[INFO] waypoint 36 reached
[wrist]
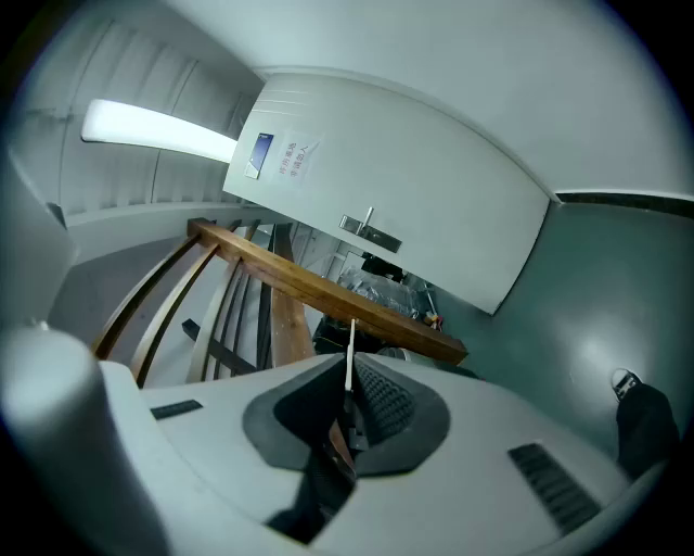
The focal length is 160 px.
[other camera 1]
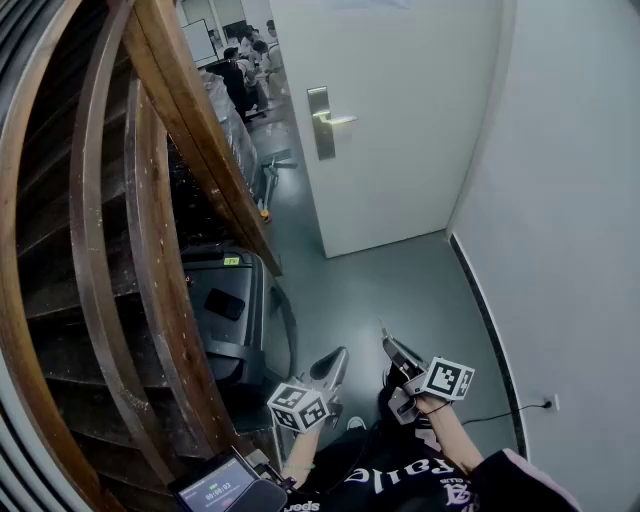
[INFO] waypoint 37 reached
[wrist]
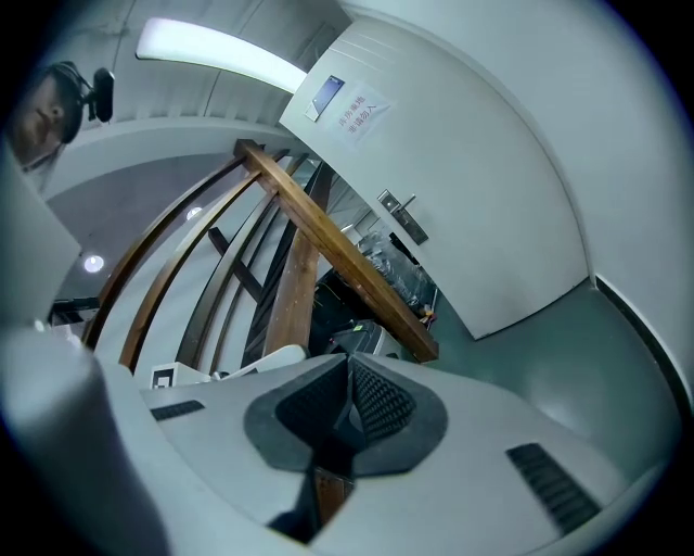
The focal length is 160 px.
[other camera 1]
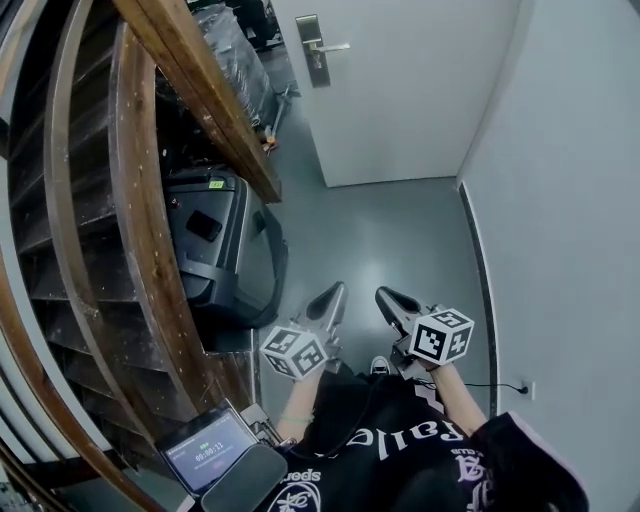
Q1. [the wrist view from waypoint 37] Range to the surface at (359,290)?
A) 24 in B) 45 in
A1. B

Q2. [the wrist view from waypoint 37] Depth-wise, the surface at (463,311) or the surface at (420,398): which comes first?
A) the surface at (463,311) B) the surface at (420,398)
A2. B

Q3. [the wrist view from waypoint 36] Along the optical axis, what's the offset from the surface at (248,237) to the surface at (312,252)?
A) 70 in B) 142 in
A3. B

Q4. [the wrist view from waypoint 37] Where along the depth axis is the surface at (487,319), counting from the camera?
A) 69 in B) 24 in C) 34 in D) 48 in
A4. C

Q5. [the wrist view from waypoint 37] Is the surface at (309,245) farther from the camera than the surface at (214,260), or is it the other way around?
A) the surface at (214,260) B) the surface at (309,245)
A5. A

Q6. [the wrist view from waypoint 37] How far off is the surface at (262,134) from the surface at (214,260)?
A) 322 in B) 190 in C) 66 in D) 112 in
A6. C

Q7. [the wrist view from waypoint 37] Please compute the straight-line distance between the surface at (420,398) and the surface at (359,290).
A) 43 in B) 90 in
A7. A

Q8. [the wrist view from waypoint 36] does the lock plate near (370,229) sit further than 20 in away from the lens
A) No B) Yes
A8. B

